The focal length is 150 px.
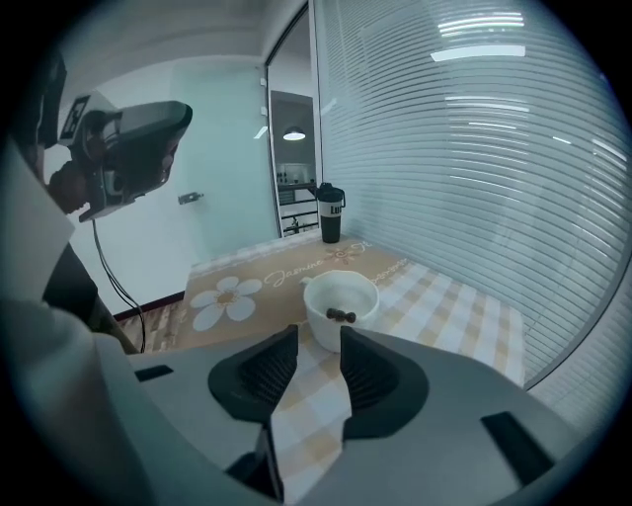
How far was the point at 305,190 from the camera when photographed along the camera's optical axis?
211.7 centimetres

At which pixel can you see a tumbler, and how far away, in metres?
(329,213), 0.518 metres

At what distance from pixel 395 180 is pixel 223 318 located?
1.981 ft

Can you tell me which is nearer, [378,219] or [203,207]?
[378,219]

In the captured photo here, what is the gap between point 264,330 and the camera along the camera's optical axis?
239 mm

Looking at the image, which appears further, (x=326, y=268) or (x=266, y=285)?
(x=326, y=268)

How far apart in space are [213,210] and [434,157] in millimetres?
1670

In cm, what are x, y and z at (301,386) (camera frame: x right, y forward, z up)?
(-2.1, 15.5, -17.4)

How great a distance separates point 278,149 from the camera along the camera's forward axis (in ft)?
6.66

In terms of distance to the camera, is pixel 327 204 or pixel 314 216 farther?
pixel 314 216

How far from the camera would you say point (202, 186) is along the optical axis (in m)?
1.14

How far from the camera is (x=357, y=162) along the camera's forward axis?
0.53 meters

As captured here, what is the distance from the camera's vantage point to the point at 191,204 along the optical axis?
3.713 ft

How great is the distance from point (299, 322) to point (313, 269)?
183 mm

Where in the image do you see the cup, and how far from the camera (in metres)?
[342,300], 0.246 metres

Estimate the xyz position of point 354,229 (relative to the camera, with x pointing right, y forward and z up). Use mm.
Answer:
(161, 654, 104)

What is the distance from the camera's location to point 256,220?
1.57 metres

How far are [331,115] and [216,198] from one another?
4.163 feet

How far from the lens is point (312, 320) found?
0.626 ft
